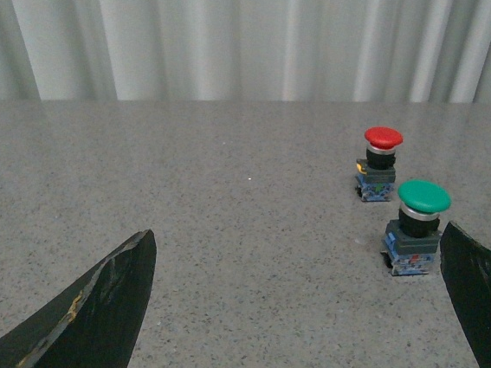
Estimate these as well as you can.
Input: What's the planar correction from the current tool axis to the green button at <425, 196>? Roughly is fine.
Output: right by 11 centimetres; down by 8 centimetres
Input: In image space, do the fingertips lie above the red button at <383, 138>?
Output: no
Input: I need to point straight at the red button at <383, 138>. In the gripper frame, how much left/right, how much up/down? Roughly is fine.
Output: right by 11 centimetres; down by 8 centimetres
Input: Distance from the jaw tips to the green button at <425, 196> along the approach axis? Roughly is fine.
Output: 13 centimetres
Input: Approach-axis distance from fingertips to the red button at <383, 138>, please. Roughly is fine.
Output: 23 centimetres
